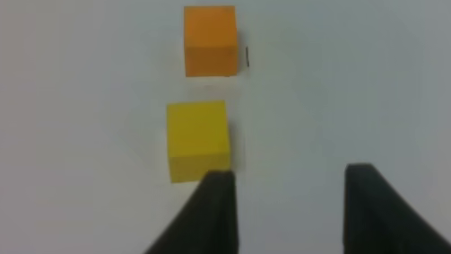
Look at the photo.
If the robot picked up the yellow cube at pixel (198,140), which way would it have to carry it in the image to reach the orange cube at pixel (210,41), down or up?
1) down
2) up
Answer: 2
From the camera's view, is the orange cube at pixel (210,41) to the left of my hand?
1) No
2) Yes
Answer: 2
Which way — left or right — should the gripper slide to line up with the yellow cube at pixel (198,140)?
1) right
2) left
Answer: 2
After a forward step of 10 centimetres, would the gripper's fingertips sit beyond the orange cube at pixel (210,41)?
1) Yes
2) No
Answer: 2
